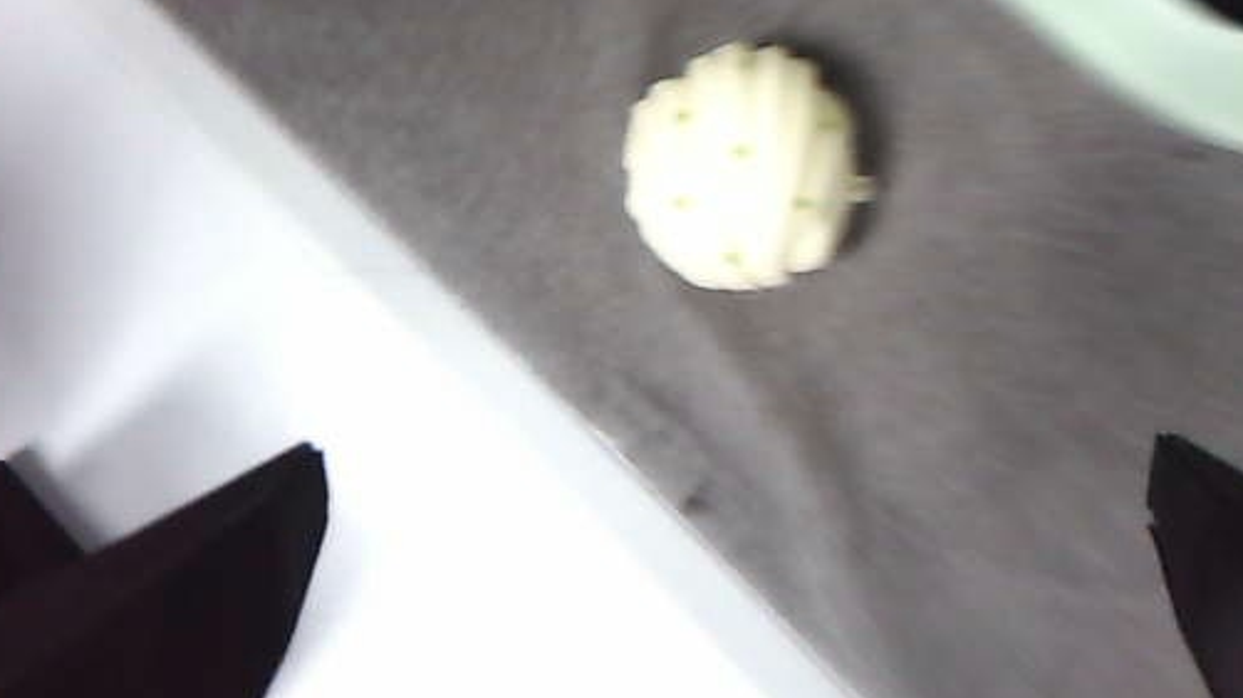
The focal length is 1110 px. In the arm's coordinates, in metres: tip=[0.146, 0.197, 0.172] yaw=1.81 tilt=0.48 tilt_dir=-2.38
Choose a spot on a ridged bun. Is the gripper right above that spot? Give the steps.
Ridged bun: pixel (744, 167)
Spot straight below the gripper: (894, 358)
Error right in the picture ≈ -0.029 m
Error up in the picture ≈ 0.044 m
Picture right, in the arm's axes = (cos(yaw), sin(yaw)) = (cos(1.81), sin(1.81)) = (-0.237, 0.972)
Picture up, in the arm's axes = (-sin(yaw), cos(yaw)) = (-0.972, -0.237)
Move = error right × picture right + error up × picture up = -0.029 × (-0.237, 0.972) + 0.044 × (-0.972, -0.237) = (-0.036, -0.039) m
Target = tip + move = (0.146, 0.197) + (-0.036, -0.039) = (0.110, 0.158) m
Distance to move = √((-0.036)² + (-0.039)²) = 0.053 m
Lined up (within 0.02 m)? 0.053 ≥ 0.02, so no
